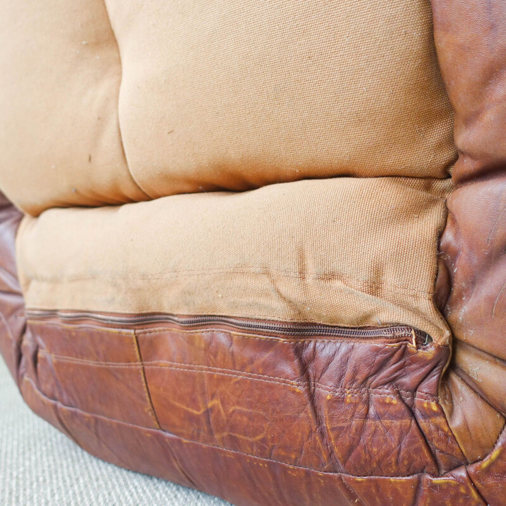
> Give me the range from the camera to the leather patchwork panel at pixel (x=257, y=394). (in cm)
roughly 85.0 cm
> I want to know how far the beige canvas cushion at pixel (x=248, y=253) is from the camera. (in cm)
roughly 83.1 cm
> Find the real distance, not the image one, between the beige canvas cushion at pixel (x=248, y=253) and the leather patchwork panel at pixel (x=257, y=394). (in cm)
roughly 16.4 cm
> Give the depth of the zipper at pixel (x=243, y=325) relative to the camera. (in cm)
roughly 85.7 cm
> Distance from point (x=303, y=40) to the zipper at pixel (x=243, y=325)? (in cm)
roughly 32.6 cm
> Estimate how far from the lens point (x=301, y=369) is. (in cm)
roughly 82.2 cm
